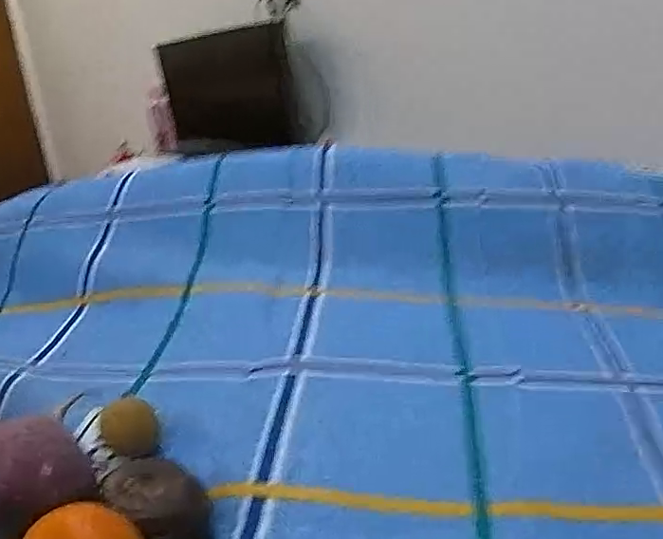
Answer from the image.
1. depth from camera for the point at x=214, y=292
About 350 millimeters
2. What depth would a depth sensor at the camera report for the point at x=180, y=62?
About 2133 millimeters
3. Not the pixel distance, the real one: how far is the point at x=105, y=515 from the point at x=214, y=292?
About 218 millimeters
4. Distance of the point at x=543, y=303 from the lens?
About 323 millimeters
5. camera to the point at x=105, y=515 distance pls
About 139 millimeters
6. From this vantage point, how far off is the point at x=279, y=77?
About 1796 millimeters
